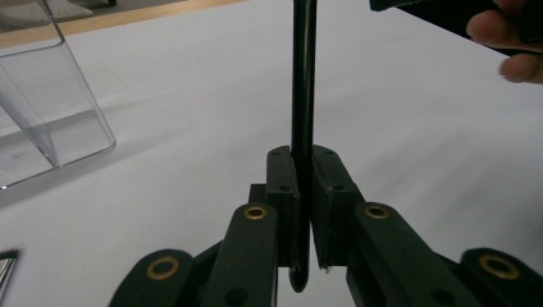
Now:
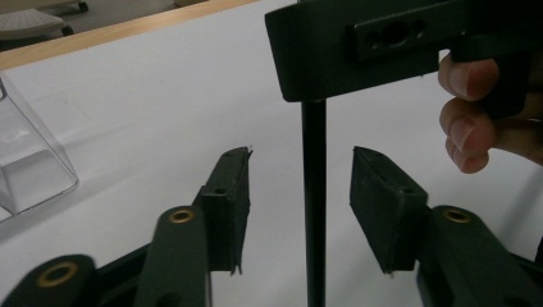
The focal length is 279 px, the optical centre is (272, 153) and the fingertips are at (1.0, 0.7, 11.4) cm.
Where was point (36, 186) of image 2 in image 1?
[77, 143]
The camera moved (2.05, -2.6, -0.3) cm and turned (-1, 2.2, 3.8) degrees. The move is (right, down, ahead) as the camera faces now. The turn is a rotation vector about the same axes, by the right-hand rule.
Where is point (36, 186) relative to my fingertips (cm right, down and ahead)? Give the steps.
Match in image 1: (77, 143)
Lens distortion: small
With the camera's turn undone = (77, 143) rotated by (1, -2.2, -3.8) degrees = (60, 151)
Disparity in y = 151 − 186 = -35 px
Pixels from centre = 151 − 153 = -2 px
Depth = (focal length × move down − pixels from centre × move ahead) ÷ disparity = (279 × (-2.6) − (-2) × (-0.3)) ÷ (-35) = (-725.4 − 0.6) ÷ (-35) = -726 ÷ (-35) = 20.7 cm
Right of the camera ≈ -17.7 cm
Down from the camera ≈ 2.5 cm
From the fingertips = (right, down, depth) − fingertips = (-17.7, 2.5, 20.7) − (1.0, 0.7, 11.4) = (-18.7, 1.8, 9.3) cm
If I closed now, would that point be between the fingertips? no
